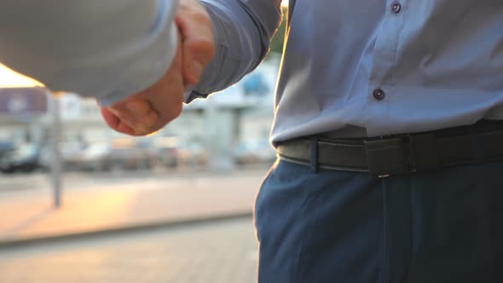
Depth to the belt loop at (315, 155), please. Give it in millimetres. approximately 884 mm
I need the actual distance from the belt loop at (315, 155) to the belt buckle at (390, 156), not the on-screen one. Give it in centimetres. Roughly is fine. approximately 9 cm
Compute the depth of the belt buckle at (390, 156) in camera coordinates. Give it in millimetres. approximately 833 mm
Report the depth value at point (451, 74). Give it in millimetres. approximately 846 mm
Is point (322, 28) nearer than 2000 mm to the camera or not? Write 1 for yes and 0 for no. 1
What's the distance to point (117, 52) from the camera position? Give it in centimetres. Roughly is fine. approximately 60 cm
